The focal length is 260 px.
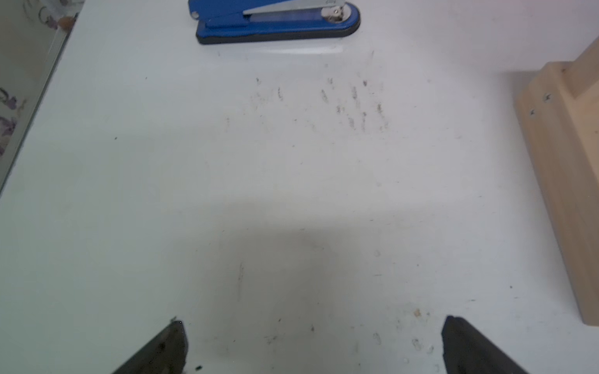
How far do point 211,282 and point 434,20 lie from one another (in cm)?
28.6

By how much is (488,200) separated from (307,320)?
14.0 cm

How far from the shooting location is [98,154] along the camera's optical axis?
220 millimetres

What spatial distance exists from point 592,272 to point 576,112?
0.286 feet

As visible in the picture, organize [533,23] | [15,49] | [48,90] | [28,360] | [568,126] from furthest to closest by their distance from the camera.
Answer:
[15,49] > [48,90] > [533,23] > [28,360] > [568,126]

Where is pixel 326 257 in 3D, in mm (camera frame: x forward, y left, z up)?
(168, -18, -42)

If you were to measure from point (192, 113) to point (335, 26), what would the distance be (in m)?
0.146

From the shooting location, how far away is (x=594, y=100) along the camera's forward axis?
0.143 m

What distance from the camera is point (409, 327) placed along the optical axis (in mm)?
147

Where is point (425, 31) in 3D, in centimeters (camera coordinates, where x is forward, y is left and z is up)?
(23.6, -11.8, 13.7)

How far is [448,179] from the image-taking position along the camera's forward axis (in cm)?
17.7

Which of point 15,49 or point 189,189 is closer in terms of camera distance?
point 189,189

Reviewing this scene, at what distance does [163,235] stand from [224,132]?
0.084 meters

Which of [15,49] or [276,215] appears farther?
[15,49]

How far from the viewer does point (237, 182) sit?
7.73 inches

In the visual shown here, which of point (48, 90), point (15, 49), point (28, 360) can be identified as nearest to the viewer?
point (28, 360)

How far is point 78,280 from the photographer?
0.597 ft

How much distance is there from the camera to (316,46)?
0.242 metres

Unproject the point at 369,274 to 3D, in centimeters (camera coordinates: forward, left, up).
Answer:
(16.1, -4.4, -5.1)

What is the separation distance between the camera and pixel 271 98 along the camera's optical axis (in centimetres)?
22.4

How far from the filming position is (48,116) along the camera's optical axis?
0.243 m

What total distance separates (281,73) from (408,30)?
5.00 inches

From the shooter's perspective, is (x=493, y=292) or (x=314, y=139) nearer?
(x=493, y=292)
